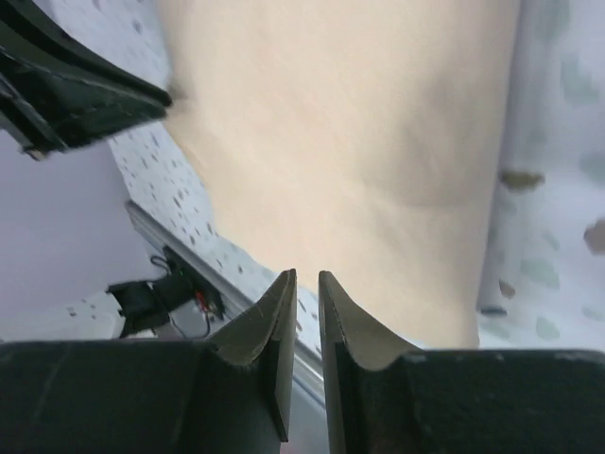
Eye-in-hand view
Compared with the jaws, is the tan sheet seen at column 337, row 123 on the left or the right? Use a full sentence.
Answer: The tan sheet is positioned to the gripper's right.
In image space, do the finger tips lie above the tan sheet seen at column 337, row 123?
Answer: No.
